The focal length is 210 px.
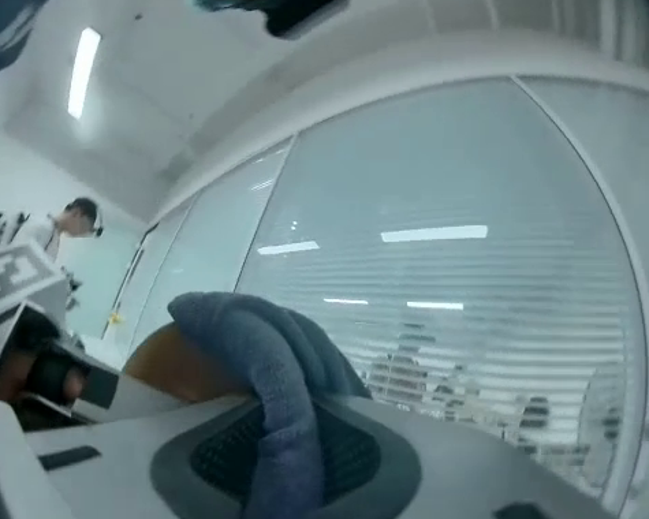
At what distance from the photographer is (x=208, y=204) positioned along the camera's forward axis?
4.326 ft

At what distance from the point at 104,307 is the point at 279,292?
11.026 ft

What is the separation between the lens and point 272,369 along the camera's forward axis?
0.079 metres

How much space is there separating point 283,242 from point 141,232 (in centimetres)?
328.4

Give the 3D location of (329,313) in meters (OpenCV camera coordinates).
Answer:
(0.015, 0.126, 0.475)

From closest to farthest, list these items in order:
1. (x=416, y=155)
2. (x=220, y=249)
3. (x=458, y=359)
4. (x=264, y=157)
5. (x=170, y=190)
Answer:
(x=458, y=359), (x=416, y=155), (x=220, y=249), (x=264, y=157), (x=170, y=190)

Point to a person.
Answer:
(71, 221)

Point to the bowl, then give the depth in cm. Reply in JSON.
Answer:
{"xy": [174, 357], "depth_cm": 8.8}

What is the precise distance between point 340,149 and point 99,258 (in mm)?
3475

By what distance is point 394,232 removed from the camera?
0.506 m

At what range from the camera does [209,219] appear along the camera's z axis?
1155 mm

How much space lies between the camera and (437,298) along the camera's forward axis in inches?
15.14

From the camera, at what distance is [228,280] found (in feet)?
2.389

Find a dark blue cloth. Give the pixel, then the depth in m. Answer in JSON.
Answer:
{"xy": [278, 407], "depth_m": 0.073}

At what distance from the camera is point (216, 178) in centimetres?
148.0

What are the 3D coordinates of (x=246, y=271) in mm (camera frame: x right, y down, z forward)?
(-280, 38, 708)

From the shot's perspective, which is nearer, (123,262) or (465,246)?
(465,246)

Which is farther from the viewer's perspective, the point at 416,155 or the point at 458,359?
the point at 416,155

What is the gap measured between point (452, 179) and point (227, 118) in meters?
2.520

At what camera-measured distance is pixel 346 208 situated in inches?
24.65
